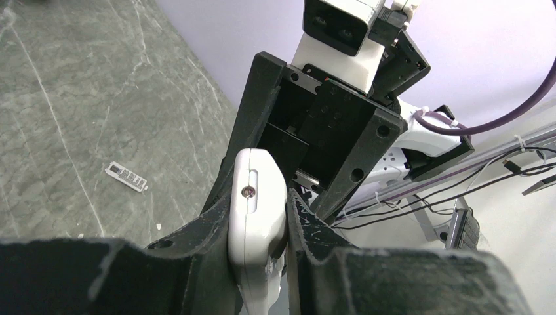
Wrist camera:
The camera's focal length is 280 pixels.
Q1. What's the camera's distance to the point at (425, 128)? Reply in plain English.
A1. The point at (425, 128) lies at roughly 39.1 cm from the camera.

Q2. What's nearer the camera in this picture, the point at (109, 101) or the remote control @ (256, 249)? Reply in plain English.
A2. Looking at the point at (109, 101) and the remote control @ (256, 249), what sits nearer the lens is the remote control @ (256, 249).

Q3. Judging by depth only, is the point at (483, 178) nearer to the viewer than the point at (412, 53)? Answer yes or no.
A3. No.

